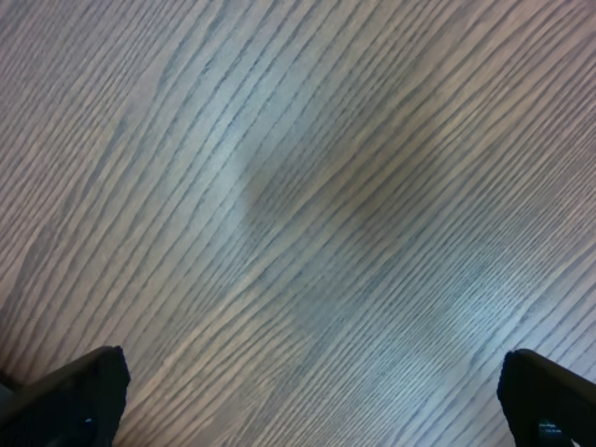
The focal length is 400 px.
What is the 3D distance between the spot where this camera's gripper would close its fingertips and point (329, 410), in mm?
227

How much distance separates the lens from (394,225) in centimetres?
26.6

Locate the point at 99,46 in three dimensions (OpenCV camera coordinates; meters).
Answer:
(-0.121, -0.108, 0.249)

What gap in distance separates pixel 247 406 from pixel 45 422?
0.249 metres

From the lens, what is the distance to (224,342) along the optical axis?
287 millimetres

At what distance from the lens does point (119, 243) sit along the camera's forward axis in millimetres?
274

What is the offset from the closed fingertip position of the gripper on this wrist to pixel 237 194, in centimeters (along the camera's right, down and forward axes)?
(-4.2, -5.4, 17.0)

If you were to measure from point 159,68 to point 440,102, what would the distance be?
0.576 ft

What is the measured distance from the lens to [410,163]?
25.7 centimetres

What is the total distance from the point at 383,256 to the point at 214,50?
0.556 ft

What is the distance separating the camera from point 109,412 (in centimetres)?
8.9

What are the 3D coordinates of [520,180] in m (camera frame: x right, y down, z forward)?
(0.146, -0.028, 0.258)

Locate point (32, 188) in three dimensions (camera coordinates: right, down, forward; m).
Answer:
(-0.173, -0.023, 0.268)

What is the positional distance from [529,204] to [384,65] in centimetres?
13.2

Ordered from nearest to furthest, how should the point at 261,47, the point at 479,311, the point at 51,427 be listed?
the point at 51,427 → the point at 261,47 → the point at 479,311

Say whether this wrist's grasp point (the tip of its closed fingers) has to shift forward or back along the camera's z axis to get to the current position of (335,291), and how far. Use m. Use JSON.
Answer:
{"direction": "forward", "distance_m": 0.181}

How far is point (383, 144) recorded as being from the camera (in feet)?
0.838

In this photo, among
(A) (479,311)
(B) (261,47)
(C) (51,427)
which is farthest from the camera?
(A) (479,311)

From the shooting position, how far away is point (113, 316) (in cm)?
28.5

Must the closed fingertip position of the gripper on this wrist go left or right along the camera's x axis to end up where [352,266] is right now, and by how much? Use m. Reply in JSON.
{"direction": "right", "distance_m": 0.033}

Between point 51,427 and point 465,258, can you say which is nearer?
point 51,427

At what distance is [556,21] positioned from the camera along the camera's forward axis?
237 mm

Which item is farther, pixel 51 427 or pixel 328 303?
pixel 328 303

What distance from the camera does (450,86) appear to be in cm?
24.7

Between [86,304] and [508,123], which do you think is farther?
[86,304]

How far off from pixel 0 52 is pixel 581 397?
12.77 inches

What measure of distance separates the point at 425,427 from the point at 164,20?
331mm
